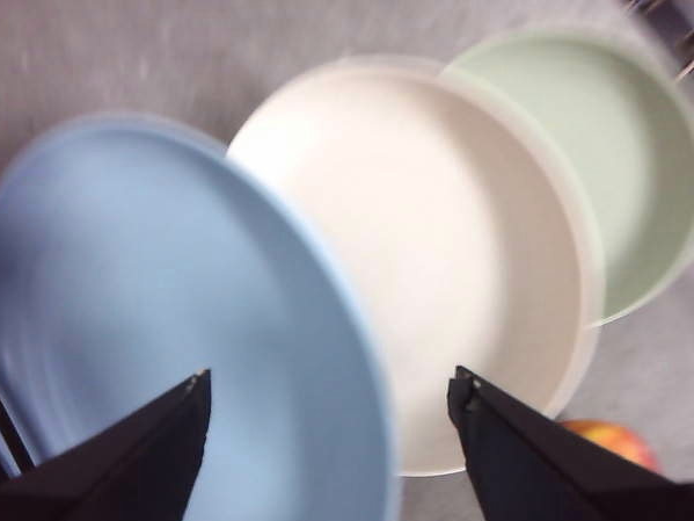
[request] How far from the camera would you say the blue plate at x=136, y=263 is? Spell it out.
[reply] Twenty-one centimetres.
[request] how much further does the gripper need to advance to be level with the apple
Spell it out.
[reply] Seventeen centimetres.
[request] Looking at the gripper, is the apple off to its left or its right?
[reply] Right.
